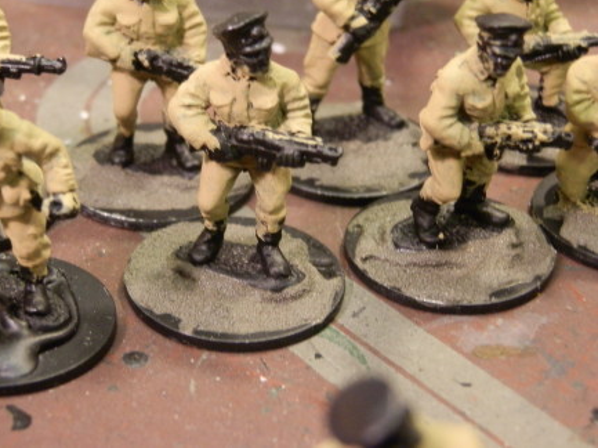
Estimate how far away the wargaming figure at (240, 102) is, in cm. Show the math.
Opposite edges: (266, 13), (266, 273)
Physical span ≈ 2.8 cm
Span in pixels = 273 - 13 = 260 px
Focal length ≈ 1300 px
Distance from the camera = focal length · physical span / span in pixels = 1300 · 2.8 / 260 = 14.0 cm
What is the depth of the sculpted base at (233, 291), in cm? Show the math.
Opposite edges: (122, 282), (344, 282)
Physical span ≈ 2.6 cm
Span in pixels = 344 - 122 = 222 px
Distance from the camera = focal length · physical span / span in pixels = 1300 · 2.6 / 222 = 15.2 cm
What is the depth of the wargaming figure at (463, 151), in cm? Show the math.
Opposite edges: (527, 21), (371, 288)
Physical span ≈ 3.5 cm
Span in pixels = √((527 - 371)² + (288 - 21)²) = 309 px
Distance from the camera = focal length · physical span / span in pixels = 1300 · 3.5 / 309 = 14.7 cm
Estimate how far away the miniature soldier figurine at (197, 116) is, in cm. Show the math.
Opposite edges: (247, 12), (207, 264)
Physical span ≈ 2.8 cm
Span in pixels = √((247 - 207)² + (264 - 12)²) = 255 px
Distance from the camera = focal length · physical span / span in pixels = 1300 · 2.8 / 255 = 14.3 cm
